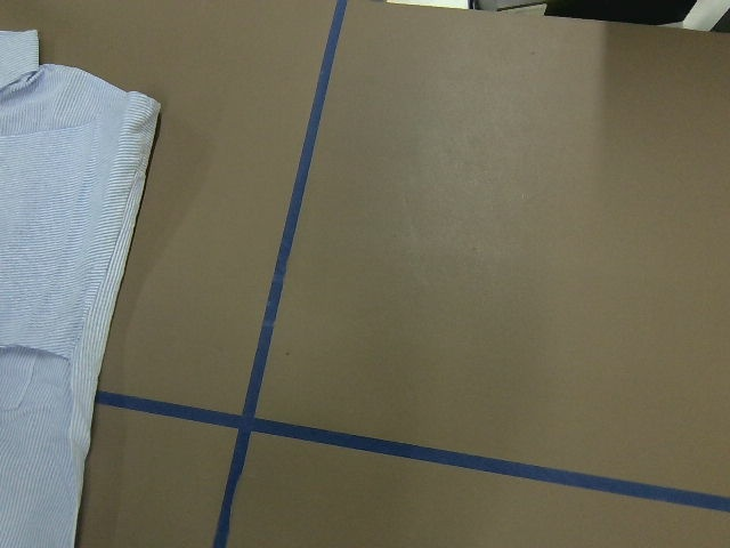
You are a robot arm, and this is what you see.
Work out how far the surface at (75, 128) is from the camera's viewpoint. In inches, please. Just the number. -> 19.1
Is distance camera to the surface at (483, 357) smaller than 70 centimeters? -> Yep.
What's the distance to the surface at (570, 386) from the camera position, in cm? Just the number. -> 39.8
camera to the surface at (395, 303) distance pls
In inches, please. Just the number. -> 16.7
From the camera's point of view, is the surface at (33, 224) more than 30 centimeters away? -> Yep.
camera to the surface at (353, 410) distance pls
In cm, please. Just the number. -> 40.3
